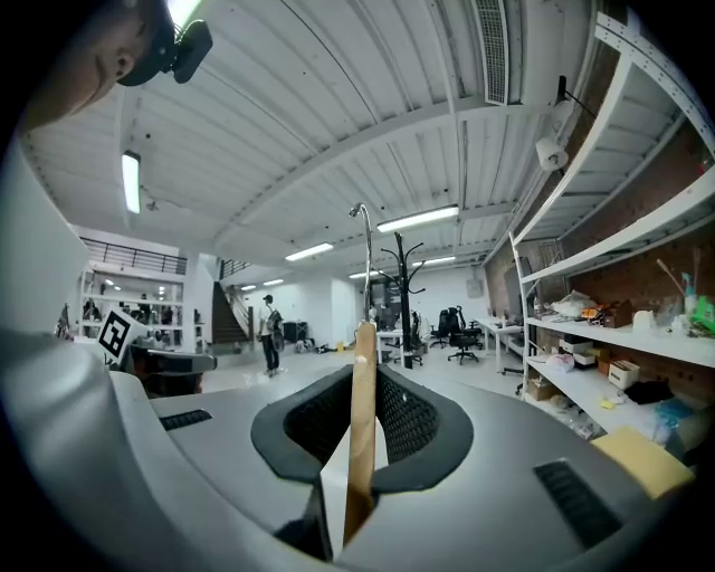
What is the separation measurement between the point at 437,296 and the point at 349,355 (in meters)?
3.442

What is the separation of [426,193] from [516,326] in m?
2.657

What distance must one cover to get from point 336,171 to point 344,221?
121.5cm

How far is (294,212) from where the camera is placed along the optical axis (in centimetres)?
258.2

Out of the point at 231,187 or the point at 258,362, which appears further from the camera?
the point at 258,362

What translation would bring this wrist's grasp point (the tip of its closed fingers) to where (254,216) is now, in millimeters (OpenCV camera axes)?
(-1651, -1085, 2073)

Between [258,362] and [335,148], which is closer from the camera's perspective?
[335,148]

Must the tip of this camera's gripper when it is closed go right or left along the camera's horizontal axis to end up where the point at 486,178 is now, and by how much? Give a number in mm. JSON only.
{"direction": "right", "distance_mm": 1692}

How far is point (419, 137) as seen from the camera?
134.8 centimetres

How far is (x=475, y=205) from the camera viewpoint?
2474 millimetres

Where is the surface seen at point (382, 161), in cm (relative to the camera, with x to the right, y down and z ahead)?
(20.7, -141.4, 168.5)

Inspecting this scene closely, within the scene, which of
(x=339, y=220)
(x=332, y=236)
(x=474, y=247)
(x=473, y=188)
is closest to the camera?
(x=473, y=188)

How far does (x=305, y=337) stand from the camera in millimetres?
5390

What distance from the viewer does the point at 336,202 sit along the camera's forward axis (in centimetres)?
244.2

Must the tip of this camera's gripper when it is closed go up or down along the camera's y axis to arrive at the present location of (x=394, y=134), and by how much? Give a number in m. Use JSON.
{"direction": "up", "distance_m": 1.330}

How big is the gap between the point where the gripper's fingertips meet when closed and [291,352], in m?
5.770

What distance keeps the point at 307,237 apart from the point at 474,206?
3.335m

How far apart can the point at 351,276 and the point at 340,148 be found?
4354mm

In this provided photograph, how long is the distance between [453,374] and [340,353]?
10.448ft

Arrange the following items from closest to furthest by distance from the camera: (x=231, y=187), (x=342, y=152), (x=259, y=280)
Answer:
(x=342, y=152), (x=231, y=187), (x=259, y=280)

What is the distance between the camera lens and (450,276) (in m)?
5.350

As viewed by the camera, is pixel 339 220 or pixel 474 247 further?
pixel 474 247

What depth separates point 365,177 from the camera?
1.945m

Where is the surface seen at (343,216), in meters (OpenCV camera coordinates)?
(-0.368, -1.204, 2.834)

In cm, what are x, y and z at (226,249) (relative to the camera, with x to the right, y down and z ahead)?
(-332.0, -84.3, 336.3)

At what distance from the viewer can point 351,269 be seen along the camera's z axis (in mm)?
5618

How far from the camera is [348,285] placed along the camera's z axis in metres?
5.670
